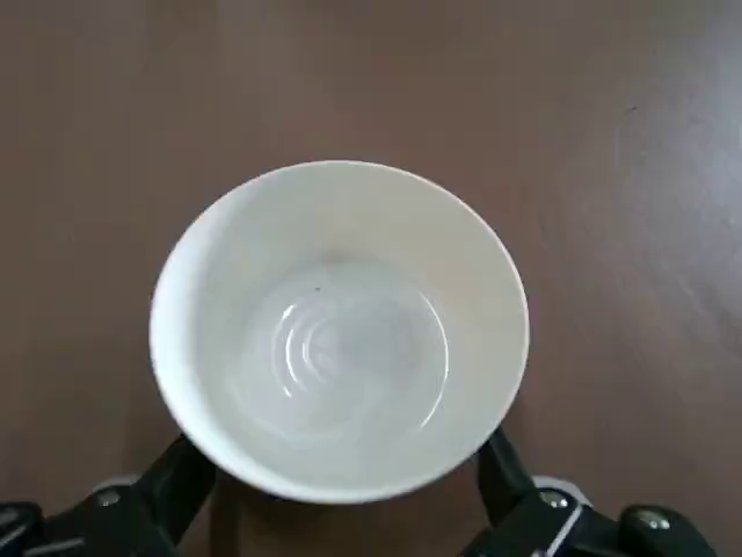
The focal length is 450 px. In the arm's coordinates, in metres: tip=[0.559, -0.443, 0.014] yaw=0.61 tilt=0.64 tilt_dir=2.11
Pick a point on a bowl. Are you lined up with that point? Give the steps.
Bowl: at (341, 330)
Spot straight below the gripper: (349, 436)
Error right in the image: about -0.005 m
Error up in the image: about 0.044 m
Image right, in the arm's axes = (cos(yaw), sin(yaw)) = (cos(0.61), sin(0.61)) = (0.820, 0.573)
Image up, in the arm's axes = (-sin(yaw), cos(yaw)) = (-0.573, 0.820)
Move = error right * image right + error up * image up = -0.005 * (0.820, 0.573) + 0.044 * (-0.573, 0.820) = (-0.029, 0.033) m
Goal = tip + move = (0.559, -0.443) + (-0.029, 0.033) = (0.530, -0.410) m
Distance to move = sqrt((-0.029)^2 + 0.033^2) = 0.044 m
Lined up (within 0.02 m)? 0.044 >= 0.02, so no
